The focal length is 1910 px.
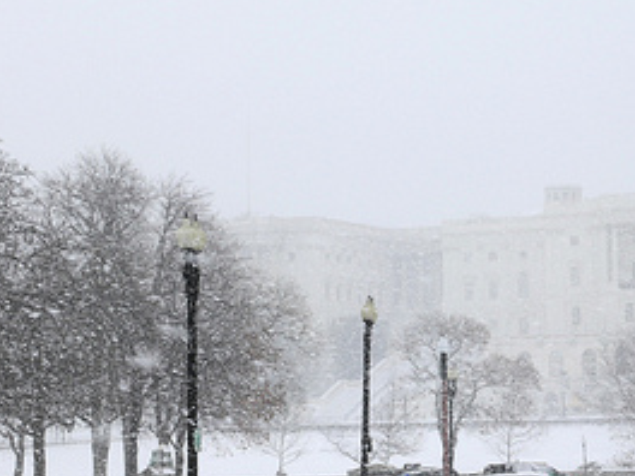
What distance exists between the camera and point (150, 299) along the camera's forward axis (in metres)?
65.2

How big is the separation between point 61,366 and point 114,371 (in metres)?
4.77

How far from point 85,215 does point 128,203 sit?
2519mm

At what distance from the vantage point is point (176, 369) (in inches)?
2581

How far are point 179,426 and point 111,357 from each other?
3.21m

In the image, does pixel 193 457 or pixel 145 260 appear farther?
pixel 145 260

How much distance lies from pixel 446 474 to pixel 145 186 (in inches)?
709

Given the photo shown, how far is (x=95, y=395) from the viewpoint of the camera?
6336cm

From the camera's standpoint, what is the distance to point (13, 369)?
56847 mm

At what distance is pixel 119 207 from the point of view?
225ft

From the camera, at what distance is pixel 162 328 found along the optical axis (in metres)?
65.5

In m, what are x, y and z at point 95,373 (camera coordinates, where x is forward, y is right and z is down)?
(62.47, -7.22, 4.41)

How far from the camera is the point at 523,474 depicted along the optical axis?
43551mm

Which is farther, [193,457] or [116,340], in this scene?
[116,340]

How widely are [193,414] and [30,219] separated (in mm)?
30418

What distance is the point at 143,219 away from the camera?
70579 millimetres

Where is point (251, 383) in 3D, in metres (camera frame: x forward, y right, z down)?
(66.37, -2.28, 5.03)

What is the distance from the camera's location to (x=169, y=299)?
68346 mm

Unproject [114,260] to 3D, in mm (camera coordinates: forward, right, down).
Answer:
(65240, -6901, 774)

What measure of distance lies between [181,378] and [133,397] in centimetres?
182
